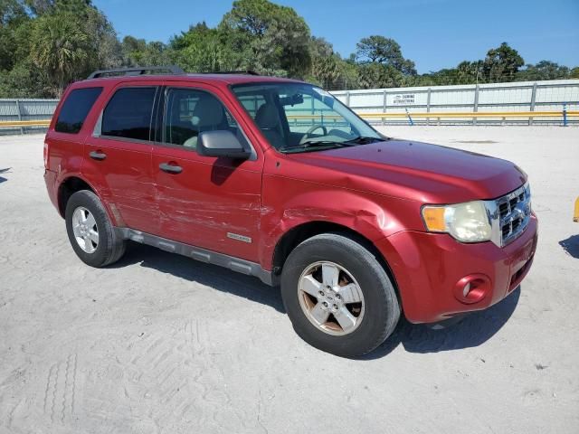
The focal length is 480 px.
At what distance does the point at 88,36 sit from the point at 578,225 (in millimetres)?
38009

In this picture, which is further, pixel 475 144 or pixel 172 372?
pixel 475 144

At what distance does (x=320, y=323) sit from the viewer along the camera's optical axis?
3328mm

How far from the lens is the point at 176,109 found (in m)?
4.08

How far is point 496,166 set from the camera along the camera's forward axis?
3.39m

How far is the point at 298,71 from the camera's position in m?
54.7

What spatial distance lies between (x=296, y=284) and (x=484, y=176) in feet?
4.67

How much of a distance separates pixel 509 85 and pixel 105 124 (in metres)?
25.7

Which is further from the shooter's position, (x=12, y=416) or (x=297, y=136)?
(x=297, y=136)

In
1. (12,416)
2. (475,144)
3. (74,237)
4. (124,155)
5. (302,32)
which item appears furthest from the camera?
(302,32)

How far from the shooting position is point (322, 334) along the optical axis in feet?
10.9

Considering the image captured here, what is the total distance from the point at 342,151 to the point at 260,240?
89cm

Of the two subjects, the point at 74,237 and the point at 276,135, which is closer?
the point at 276,135

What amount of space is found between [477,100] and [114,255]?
26183mm

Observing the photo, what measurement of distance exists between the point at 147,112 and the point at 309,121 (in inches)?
56.4

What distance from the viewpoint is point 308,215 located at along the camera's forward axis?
3.19 metres

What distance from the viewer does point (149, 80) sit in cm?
432

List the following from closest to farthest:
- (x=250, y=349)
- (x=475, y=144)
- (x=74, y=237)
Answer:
(x=250, y=349) < (x=74, y=237) < (x=475, y=144)

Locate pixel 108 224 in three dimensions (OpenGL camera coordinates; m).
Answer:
(-1.76, -0.07, -4.70)

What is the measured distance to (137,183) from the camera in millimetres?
4258

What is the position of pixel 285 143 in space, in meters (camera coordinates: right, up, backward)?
(-0.03, 0.56, -3.65)

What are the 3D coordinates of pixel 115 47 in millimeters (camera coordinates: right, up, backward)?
(-17000, 16558, -47219)

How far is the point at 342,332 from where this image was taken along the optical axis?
322 centimetres
